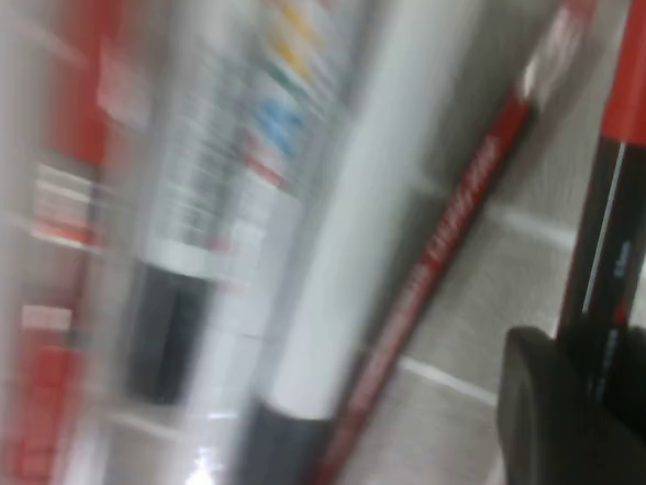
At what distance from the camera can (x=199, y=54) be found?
5.42 inches

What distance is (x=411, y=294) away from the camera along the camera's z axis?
158 mm

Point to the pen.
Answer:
(620, 182)

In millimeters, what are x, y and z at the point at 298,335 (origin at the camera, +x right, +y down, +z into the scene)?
(-5, 20, 144)

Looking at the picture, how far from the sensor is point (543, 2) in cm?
13.5

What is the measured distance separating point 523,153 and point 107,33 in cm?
9.5

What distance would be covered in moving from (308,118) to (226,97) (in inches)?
0.69

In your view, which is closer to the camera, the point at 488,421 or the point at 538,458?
the point at 538,458

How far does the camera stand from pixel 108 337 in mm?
166

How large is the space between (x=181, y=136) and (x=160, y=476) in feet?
0.306

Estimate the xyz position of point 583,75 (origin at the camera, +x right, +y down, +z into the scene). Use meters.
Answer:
(0.054, -0.035, 0.139)

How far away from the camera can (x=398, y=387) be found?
166 millimetres

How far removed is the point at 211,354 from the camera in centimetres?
15.1

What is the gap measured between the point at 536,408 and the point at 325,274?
0.062 m

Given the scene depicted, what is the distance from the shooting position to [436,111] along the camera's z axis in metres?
0.145

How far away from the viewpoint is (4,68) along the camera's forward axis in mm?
152

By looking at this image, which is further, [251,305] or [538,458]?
[251,305]

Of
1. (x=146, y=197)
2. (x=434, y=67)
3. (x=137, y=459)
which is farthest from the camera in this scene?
(x=137, y=459)
